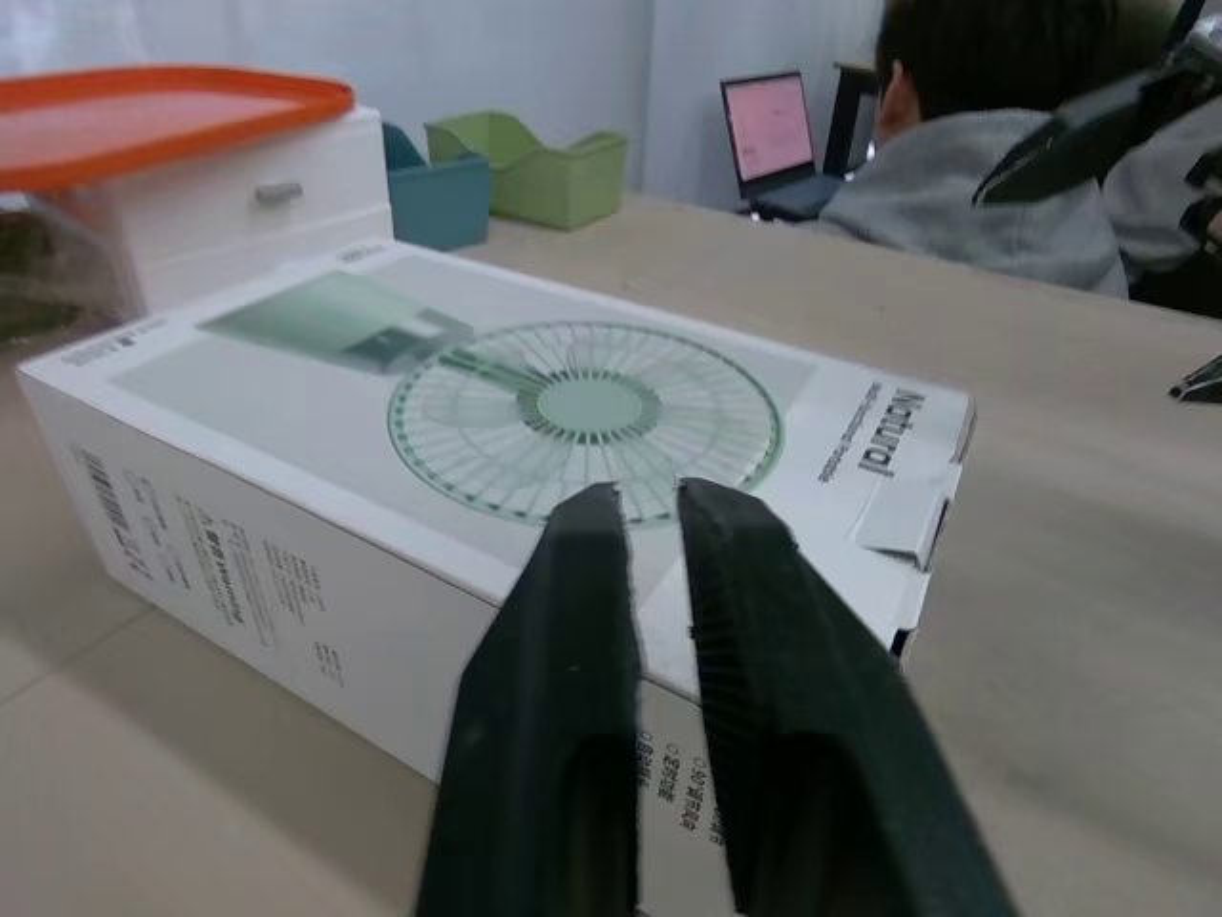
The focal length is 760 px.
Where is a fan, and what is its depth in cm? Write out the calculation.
Location: (524, 415)
Opposite edges: (390, 424), (779, 424)
Span in the image = 779 - 390 = 389 px
Real span: about 10.8 cm
Distance from the camera = focal length * real span / span in the image = 760 * 10.8 / 389 = 21.1 cm
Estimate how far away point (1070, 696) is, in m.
0.241
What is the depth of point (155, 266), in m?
0.385
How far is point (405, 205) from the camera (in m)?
0.514
